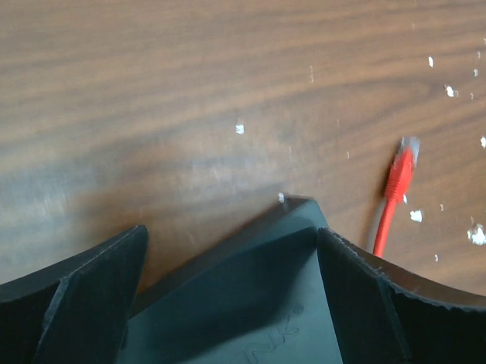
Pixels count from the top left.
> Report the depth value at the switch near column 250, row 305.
That's 14.1cm.
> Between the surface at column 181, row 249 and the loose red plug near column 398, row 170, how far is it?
They're about 14.2cm apart.
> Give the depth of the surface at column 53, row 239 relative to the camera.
I'd estimate 14.0cm.
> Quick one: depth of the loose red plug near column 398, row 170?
Around 19.1cm.
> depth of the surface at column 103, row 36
Maybe 14.6cm.
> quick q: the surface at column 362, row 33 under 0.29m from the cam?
yes
